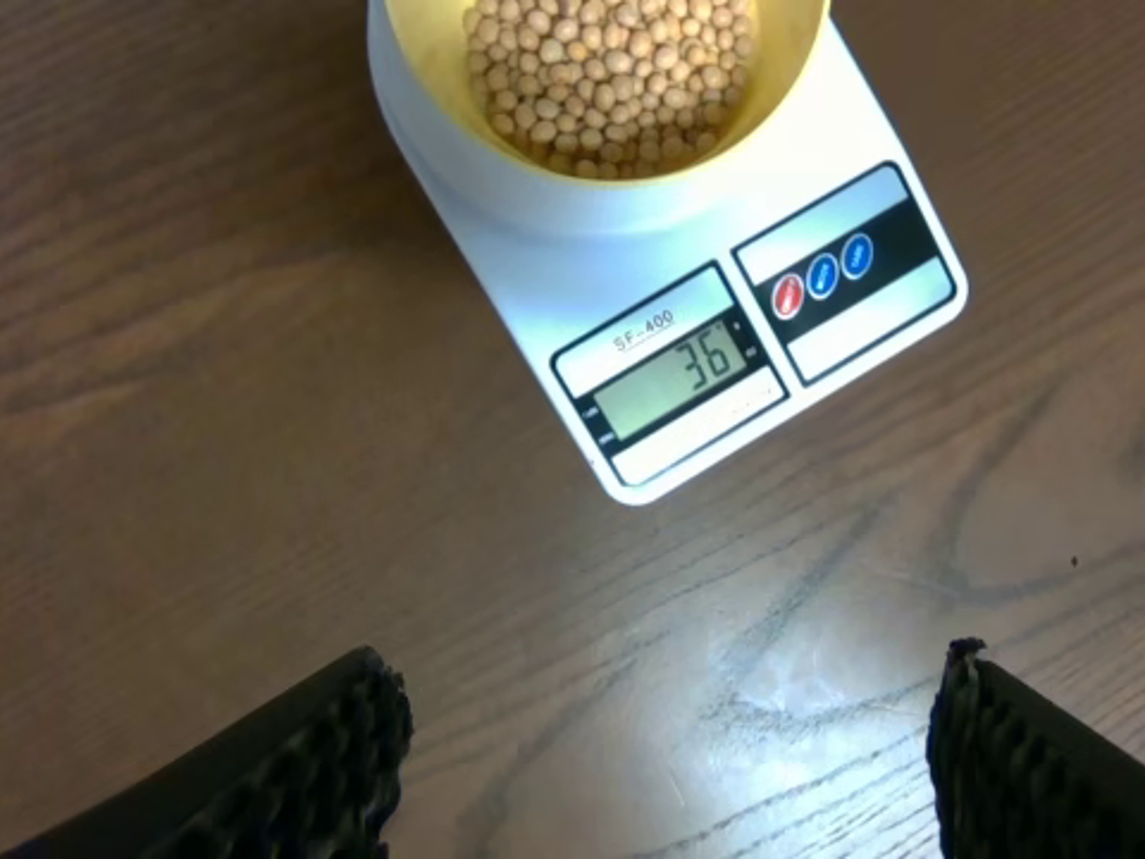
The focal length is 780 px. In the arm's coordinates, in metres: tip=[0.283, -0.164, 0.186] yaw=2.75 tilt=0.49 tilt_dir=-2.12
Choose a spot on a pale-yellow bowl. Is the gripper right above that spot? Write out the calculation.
Pale-yellow bowl: pixel (435, 70)
Spot straight below the gripper: (628, 534)
Gap right in the picture ≈ -0.057 m
Gap up in the picture ≈ 0.136 m
Picture right, in the arm's axes = (cos(yaw), sin(yaw)) = (cos(2.75), sin(2.75)) = (-0.924, 0.382)
Picture up, in the arm's axes = (-sin(yaw), cos(yaw)) = (-0.382, -0.924)
Move = gap right × picture right + gap up × picture up = -0.057 × (-0.924, 0.382) + 0.136 × (-0.382, -0.924) = (0.001, -0.147) m
Goal = tip + move = (0.283, -0.164) + (0.001, -0.147) = (0.284, -0.311) m
Length of the move = √(0.001² + (-0.147)²) = 0.147 m
Lined up (within 0.02 m)? 0.147 ≥ 0.02, so no
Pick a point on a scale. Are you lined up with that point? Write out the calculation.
Scale: pixel (704, 294)
Spot straight below the gripper: (628, 534)
Gap right in the picture ≈ 0.025 m
Gap up in the picture ≈ 0.085 m
Picture right, in the arm's axes = (cos(yaw), sin(yaw)) = (cos(2.75), sin(2.75)) = (-0.924, 0.382)
Picture up, in the arm's axes = (-sin(yaw), cos(yaw)) = (-0.382, -0.924)
Move = gap right × picture right + gap up × picture up = 0.025 × (-0.924, 0.382) + 0.085 × (-0.382, -0.924) = (-0.056, -0.069) m
Goal = tip + move = (0.283, -0.164) + (-0.056, -0.069) = (0.227, -0.233) m
Length of the move = √((-0.056)² + (-0.069)²) = 0.089 m
Lined up (within 0.02 m)? 0.089 ≥ 0.02, so no
